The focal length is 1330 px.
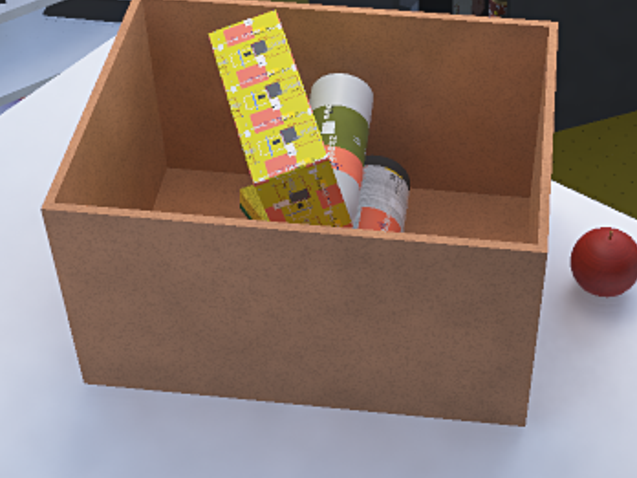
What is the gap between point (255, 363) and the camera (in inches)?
45.70

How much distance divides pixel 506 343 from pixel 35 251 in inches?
19.97

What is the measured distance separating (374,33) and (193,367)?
0.355 m

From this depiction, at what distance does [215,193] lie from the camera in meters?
1.388

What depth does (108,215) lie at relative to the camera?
105.6 cm

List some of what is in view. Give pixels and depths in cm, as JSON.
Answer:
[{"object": "box", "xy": [277, 125], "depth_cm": 109.1}]

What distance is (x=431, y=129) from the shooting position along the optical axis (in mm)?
1324

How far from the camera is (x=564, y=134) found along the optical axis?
2590mm

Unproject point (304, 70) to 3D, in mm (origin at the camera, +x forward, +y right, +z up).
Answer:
(1296, -13, 164)

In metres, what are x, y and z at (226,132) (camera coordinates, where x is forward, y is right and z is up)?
(1.370, -0.095, 0.109)

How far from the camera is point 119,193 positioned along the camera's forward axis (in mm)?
1251

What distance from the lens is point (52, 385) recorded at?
1.219m

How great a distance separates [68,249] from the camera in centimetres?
109.3
